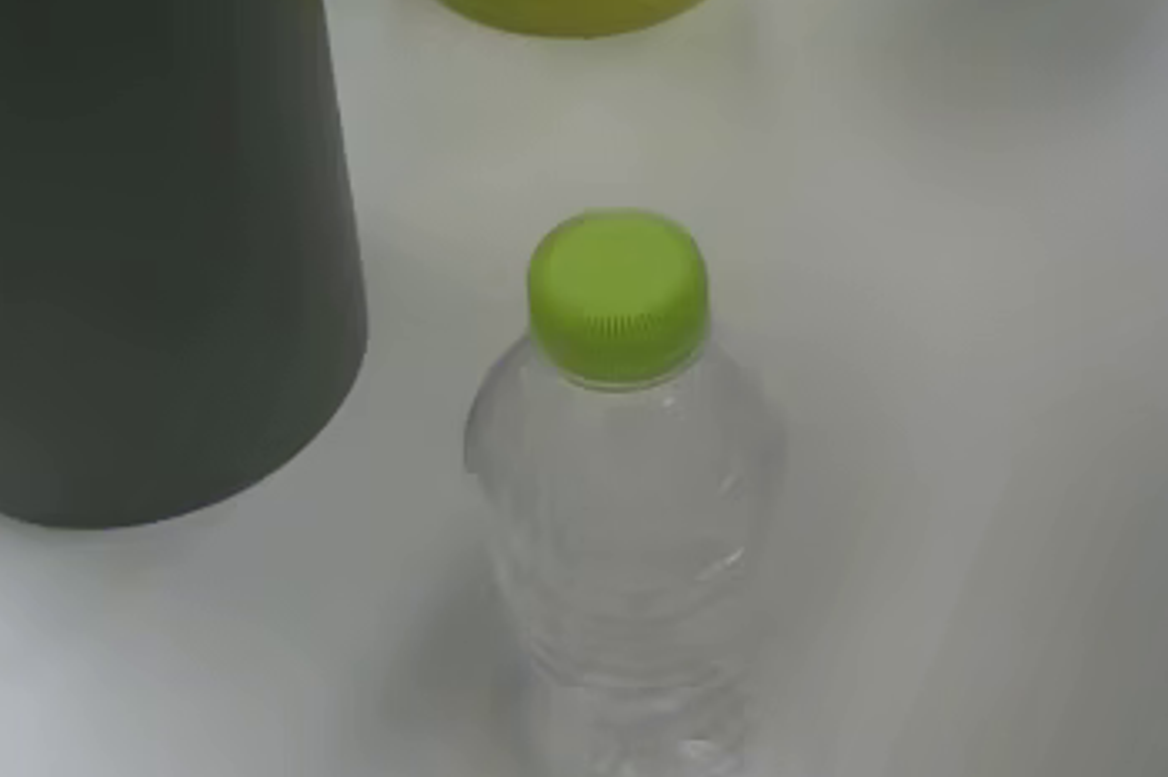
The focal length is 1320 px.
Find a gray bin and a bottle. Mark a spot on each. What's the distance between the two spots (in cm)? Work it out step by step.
Gray bin: pixel (115, 78), depth ≈ 29.7 cm
Bottle: pixel (629, 558), depth ≈ 25.5 cm
Difference across the image ≈ 16.1 cm
Depth difference = 29.7 − 25.5 = 4.2 cm
Total distance = √(difference across the image² + depth difference²) = √(16.1² + 4.2²) = 16.6 cm
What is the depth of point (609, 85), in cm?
56.7
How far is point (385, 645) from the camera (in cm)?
41.0
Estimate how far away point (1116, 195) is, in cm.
54.2
